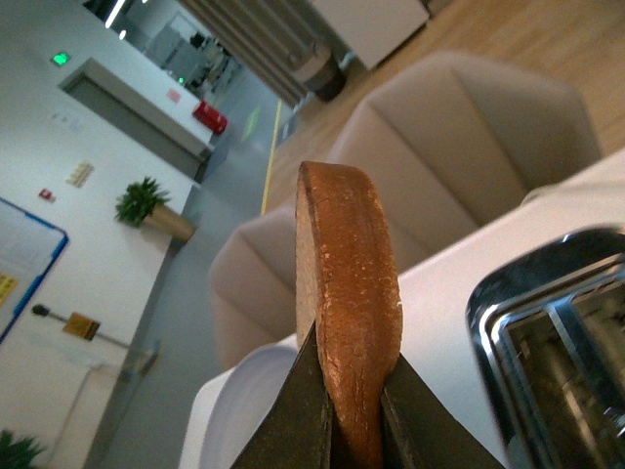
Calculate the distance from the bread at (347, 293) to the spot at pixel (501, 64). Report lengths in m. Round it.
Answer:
~0.76 meters
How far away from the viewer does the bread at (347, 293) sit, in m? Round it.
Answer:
It's 0.08 meters away.
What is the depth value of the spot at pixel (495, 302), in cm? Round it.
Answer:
Estimated at 33 centimeters.
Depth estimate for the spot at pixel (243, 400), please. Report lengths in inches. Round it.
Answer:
13 inches or so.
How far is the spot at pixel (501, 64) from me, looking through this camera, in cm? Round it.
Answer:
It's roughly 68 centimeters from the lens.
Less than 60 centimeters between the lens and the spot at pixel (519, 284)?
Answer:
yes
